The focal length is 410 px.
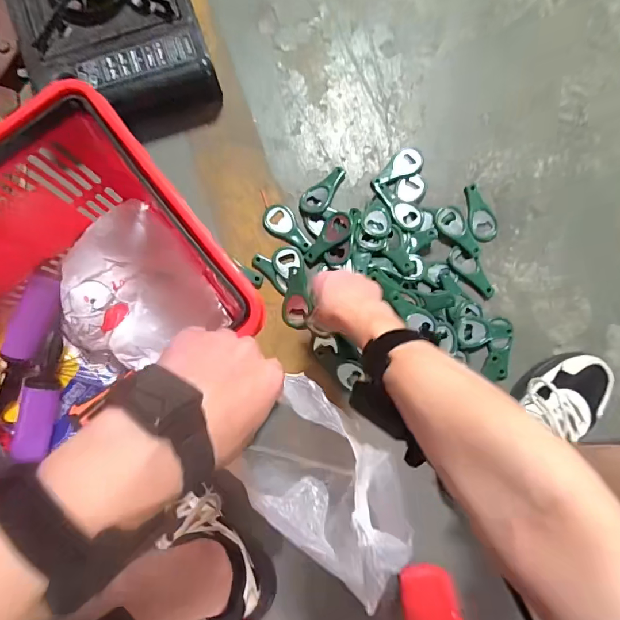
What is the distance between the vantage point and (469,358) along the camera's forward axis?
0.657 m

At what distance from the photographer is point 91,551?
0.664ft

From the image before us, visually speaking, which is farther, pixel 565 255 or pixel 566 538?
pixel 565 255

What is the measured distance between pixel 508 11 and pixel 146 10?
1.922ft

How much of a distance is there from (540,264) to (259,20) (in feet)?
1.993

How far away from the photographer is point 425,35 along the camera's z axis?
0.696 meters

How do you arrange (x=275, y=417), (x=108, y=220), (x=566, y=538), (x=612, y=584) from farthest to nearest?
1. (x=275, y=417)
2. (x=108, y=220)
3. (x=566, y=538)
4. (x=612, y=584)

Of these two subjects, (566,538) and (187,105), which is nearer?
(566,538)

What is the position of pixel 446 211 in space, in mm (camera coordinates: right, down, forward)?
(217, -156, 659)

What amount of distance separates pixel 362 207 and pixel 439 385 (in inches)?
16.83

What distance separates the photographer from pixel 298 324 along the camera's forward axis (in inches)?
25.34

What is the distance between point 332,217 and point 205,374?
1.483 feet

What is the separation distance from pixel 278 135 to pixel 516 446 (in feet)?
1.909

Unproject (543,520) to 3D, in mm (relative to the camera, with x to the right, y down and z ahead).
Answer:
(129, 116, 229)

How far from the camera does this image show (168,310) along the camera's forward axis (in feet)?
1.970

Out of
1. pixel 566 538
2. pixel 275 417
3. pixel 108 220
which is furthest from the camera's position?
pixel 275 417

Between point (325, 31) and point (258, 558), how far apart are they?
82.2cm

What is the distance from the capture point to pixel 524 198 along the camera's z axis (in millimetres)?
672

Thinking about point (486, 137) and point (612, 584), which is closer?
point (612, 584)

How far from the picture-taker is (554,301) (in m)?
0.674

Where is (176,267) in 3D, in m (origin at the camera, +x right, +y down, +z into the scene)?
(-0.192, -0.061, 0.596)

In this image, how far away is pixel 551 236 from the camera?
0.661 metres

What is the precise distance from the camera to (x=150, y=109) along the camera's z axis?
61.2 cm
